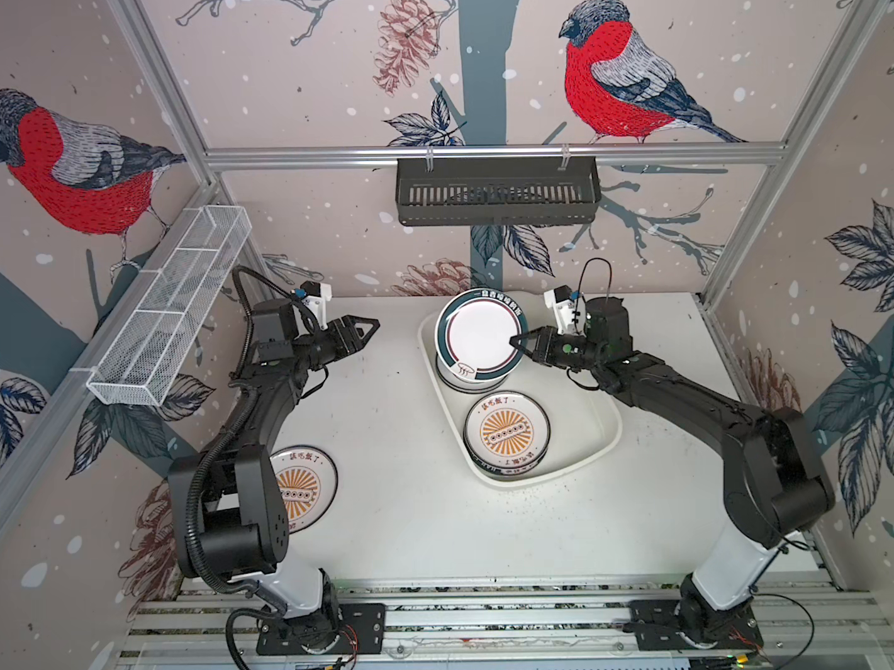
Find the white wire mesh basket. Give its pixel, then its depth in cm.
(170, 297), 81.2 cm
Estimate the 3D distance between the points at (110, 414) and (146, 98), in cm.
55.6
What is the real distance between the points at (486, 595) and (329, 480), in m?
0.37
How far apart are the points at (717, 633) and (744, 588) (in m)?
0.14
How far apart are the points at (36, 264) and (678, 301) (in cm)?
129.4
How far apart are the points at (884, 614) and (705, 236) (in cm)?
80.6
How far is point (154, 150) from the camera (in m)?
0.84
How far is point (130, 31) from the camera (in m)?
0.76
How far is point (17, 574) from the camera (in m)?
0.58
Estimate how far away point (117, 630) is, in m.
0.75
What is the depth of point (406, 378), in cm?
108.0
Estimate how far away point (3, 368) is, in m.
0.57
